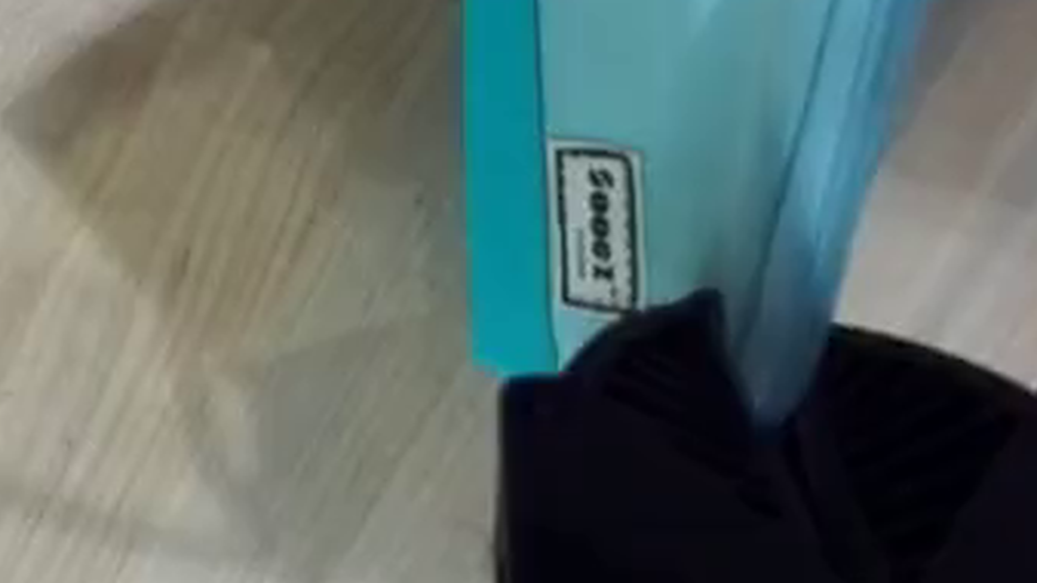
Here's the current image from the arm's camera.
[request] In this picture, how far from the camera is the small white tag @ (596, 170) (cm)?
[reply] About 21.0 centimetres.
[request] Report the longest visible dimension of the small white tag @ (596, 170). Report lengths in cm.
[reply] About 3.2 centimetres.
